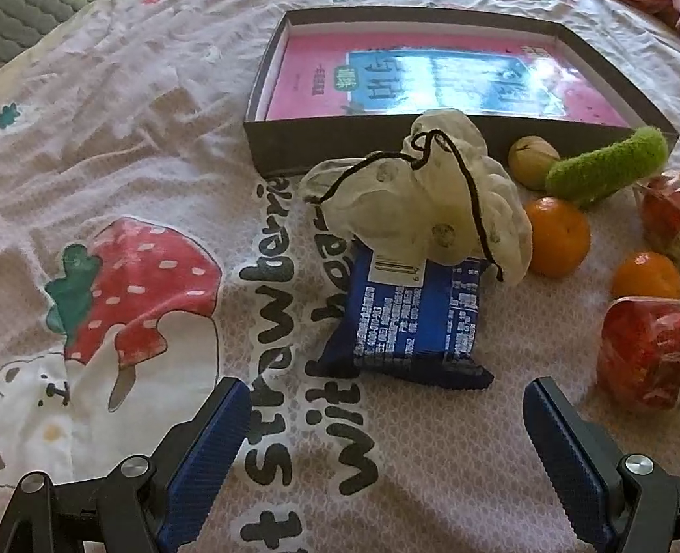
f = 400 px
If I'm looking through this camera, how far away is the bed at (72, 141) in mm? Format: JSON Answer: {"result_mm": 264}
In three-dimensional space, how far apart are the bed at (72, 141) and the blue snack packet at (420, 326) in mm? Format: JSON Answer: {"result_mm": 308}
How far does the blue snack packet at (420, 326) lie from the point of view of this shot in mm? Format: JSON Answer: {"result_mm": 146}
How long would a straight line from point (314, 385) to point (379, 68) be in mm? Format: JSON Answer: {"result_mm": 267}
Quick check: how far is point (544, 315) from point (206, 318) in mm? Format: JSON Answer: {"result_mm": 151}
